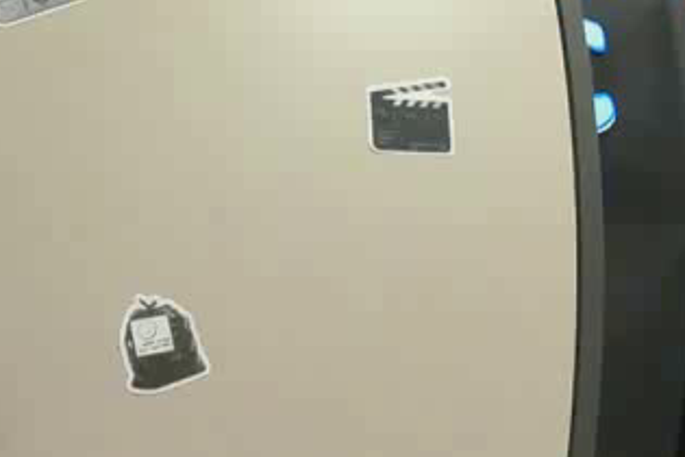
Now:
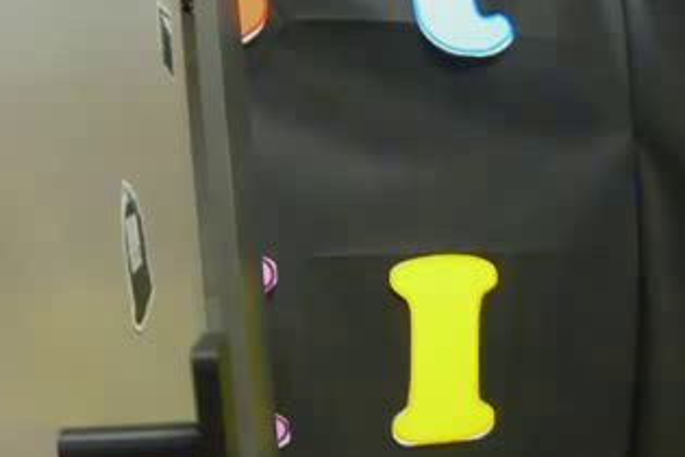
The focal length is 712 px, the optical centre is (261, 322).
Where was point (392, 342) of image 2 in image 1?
hidden
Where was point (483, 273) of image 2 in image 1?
hidden
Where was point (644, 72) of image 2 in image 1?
out of view
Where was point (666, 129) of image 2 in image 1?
out of view
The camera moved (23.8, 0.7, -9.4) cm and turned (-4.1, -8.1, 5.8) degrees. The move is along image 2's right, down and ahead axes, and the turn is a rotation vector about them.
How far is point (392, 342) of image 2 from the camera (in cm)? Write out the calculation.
In image 1: hidden, so can't triangulate
Depth ≈ 96.4 cm
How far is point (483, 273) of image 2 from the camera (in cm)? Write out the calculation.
In image 1: hidden, so can't triangulate
Depth ≈ 96.5 cm
